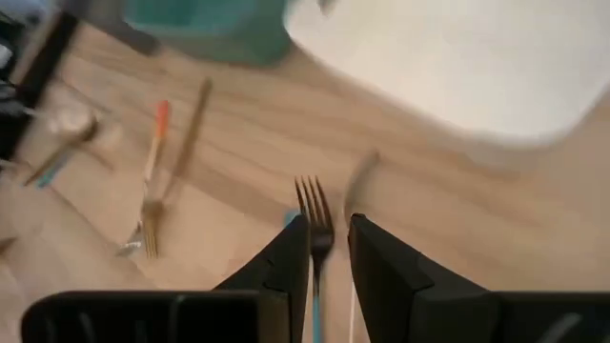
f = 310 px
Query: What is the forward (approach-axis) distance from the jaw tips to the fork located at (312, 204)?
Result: 14.3 centimeters
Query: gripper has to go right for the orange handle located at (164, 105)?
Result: no
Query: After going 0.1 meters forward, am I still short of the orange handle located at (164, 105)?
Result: yes
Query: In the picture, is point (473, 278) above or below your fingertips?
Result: below
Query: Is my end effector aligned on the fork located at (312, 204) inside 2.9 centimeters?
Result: no
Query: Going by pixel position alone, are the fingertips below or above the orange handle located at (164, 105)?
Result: below
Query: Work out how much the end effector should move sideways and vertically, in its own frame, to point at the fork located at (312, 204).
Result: 0.3 centimeters left, 6.3 centimeters down
